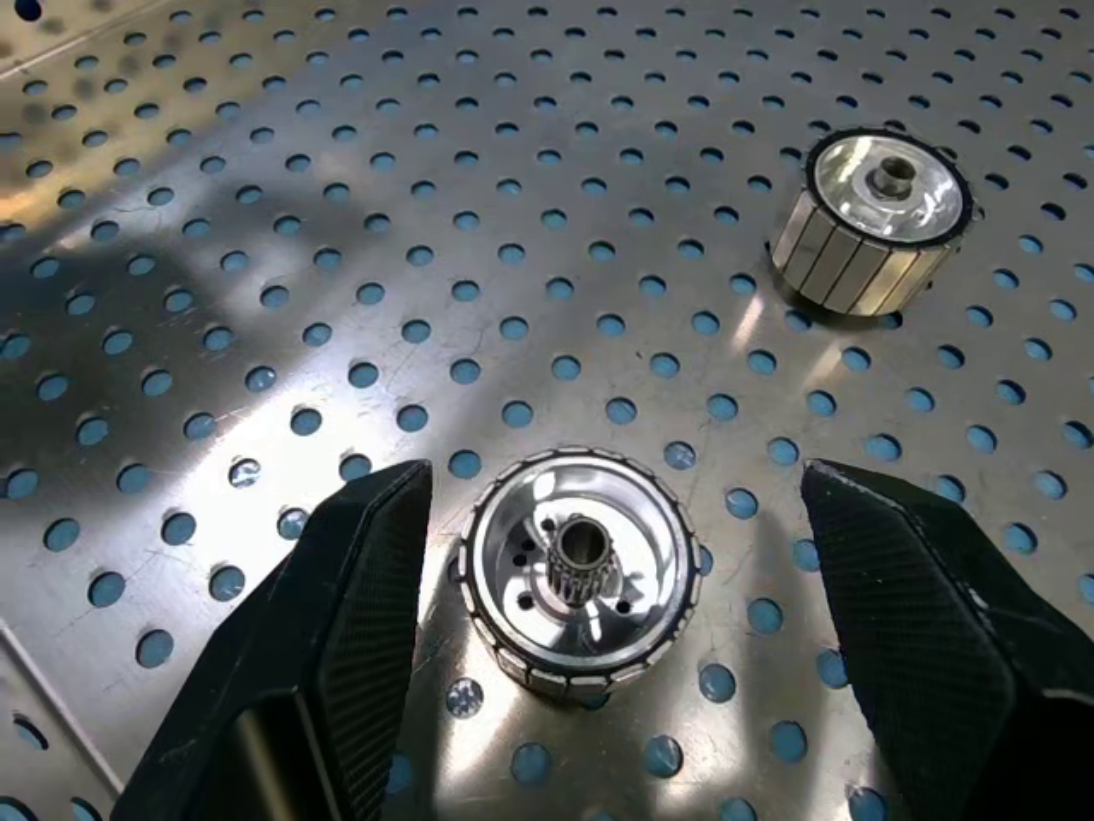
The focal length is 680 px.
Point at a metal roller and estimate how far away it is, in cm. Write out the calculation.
Position in the image: (882, 209)
Endpoints: (832, 310), (911, 140)
Span in the image = √((911 − 832)² + (310 − 140)²) = 187 px
Physical span ≈ 4.0 cm
Depth = focal length × physical span / span in the image = 680 × 4.0 / 187 = 14.5 cm
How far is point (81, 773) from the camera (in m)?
0.105
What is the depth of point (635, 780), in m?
0.108
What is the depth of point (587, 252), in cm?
16.1
